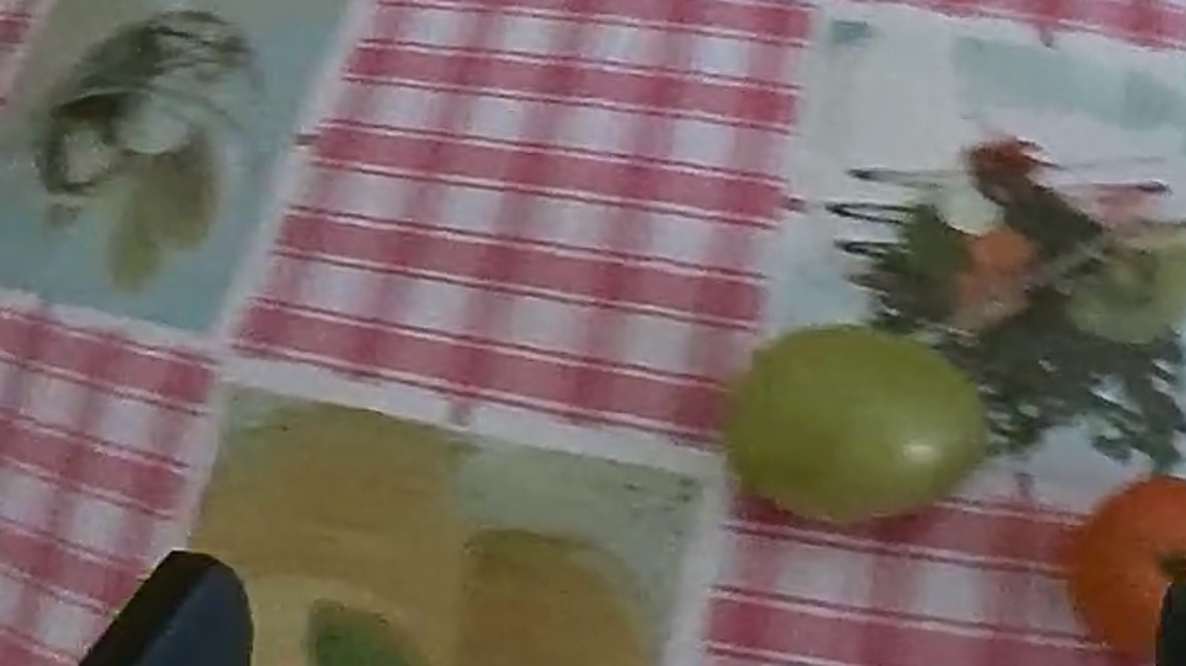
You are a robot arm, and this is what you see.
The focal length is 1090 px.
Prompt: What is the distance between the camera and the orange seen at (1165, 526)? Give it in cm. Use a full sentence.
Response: From the lens, the orange seen at (1165, 526) is about 19.2 centimeters away.

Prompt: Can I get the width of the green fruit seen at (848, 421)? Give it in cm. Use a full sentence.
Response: The green fruit seen at (848, 421) is roughly 5.1 centimeters across.

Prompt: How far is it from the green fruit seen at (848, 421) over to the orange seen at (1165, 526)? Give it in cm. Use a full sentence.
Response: The segment joining the green fruit seen at (848, 421) and the orange seen at (1165, 526) has a length of 6.6 centimeters.

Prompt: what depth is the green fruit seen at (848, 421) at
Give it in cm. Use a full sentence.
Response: The green fruit seen at (848, 421) lies at roughly 20.3 centimeters from the camera.

